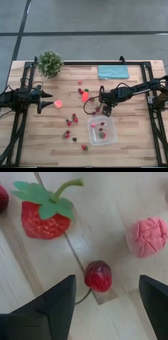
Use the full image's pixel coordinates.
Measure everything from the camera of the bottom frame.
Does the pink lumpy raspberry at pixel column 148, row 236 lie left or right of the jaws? right
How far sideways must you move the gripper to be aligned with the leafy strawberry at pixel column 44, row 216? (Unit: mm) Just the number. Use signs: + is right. -40
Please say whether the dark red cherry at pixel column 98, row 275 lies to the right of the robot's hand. No.
